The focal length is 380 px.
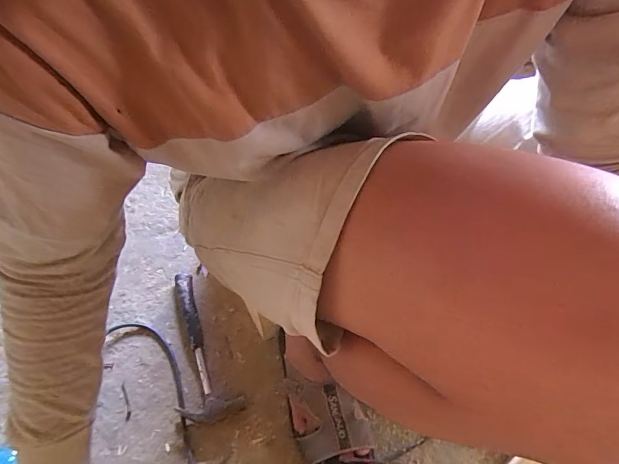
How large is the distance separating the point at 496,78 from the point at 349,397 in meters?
0.43

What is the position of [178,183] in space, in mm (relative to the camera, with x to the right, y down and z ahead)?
(-160, -60, 470)

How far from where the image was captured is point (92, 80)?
0.646 feet

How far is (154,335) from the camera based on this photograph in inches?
25.92

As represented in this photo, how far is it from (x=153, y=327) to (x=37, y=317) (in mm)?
333

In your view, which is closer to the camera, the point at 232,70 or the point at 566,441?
the point at 566,441

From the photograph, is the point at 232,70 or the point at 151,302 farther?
the point at 151,302

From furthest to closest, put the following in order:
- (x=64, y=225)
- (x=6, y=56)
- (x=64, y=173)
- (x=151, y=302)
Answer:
(x=151, y=302) → (x=64, y=225) → (x=64, y=173) → (x=6, y=56)

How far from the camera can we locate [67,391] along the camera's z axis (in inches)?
14.59

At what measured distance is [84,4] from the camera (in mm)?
173

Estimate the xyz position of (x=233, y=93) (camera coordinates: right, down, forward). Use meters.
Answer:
(-0.043, -0.078, 0.217)

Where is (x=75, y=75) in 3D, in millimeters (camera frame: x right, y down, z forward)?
(-117, -78, 192)

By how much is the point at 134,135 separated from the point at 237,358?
0.49 m

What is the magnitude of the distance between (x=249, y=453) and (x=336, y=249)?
476 mm

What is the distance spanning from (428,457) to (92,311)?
1.620ft

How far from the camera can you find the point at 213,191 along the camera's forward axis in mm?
348

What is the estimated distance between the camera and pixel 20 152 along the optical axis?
225 mm

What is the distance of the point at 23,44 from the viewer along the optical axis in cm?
17.4

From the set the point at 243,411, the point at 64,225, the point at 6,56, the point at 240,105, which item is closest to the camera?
the point at 6,56

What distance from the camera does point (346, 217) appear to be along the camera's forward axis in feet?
0.71

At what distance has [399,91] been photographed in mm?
237

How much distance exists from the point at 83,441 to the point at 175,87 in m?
0.38

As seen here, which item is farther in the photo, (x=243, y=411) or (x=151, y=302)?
(x=151, y=302)
